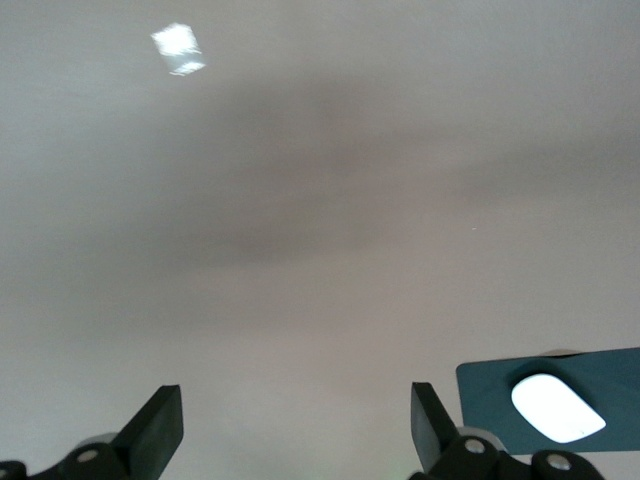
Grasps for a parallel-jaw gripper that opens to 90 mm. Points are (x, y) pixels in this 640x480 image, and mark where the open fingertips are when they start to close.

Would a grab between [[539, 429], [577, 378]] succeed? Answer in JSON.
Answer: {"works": true}

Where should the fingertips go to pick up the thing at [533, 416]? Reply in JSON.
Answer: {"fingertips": [[520, 418], [587, 385]]}

